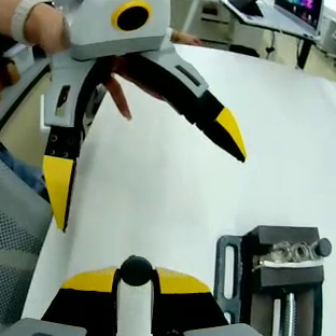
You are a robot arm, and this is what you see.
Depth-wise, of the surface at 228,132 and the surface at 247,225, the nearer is the surface at 228,132.
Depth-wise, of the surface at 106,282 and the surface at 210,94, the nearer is the surface at 106,282.
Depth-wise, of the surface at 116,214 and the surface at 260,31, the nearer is the surface at 116,214.
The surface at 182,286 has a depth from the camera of 8.9 cm.
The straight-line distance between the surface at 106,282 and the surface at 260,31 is 306.9 cm.
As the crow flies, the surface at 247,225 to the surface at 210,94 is 15.5 cm.
